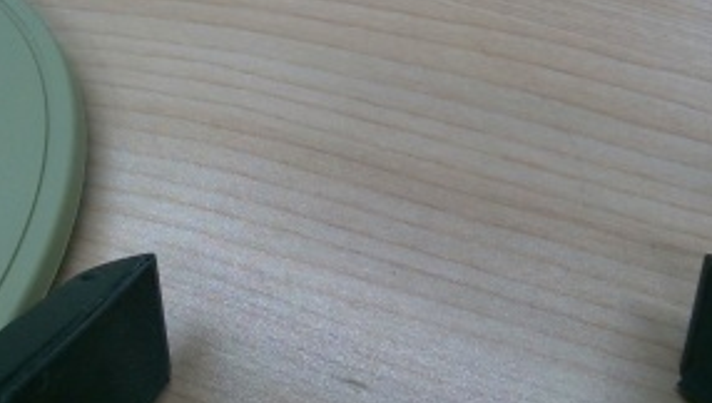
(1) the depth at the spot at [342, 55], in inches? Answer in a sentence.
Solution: The range from the camera to the spot at [342, 55] is 5 inches.
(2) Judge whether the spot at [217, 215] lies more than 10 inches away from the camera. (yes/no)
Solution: no
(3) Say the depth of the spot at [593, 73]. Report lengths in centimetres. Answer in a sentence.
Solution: From the viewpoint of this photo, the spot at [593, 73] is 13 centimetres away.
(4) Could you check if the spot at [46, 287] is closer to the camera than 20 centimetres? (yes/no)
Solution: yes
